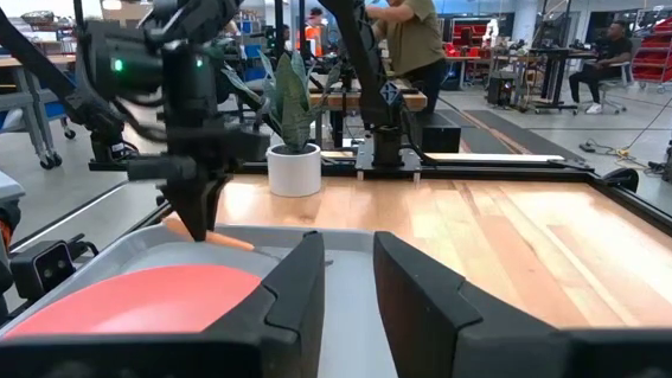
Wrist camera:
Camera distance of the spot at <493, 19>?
486.4 cm
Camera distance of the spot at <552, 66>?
494.0 cm
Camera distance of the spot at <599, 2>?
463.3 cm
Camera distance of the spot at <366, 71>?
64.3 cm
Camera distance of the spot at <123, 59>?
32.8 cm
